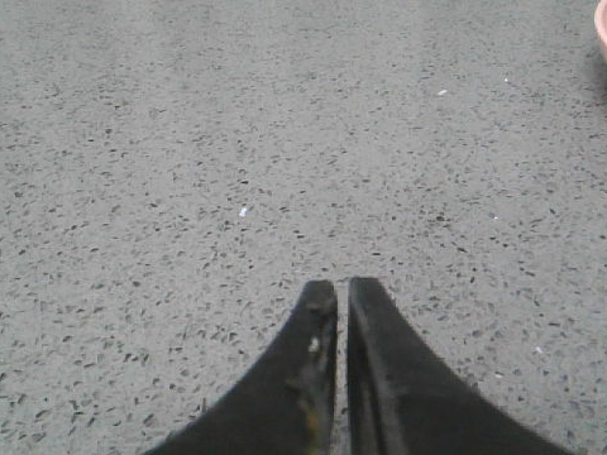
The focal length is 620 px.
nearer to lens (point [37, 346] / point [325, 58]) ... point [37, 346]
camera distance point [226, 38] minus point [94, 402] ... 0.189m
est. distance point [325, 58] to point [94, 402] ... 0.217m
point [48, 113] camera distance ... 0.292m
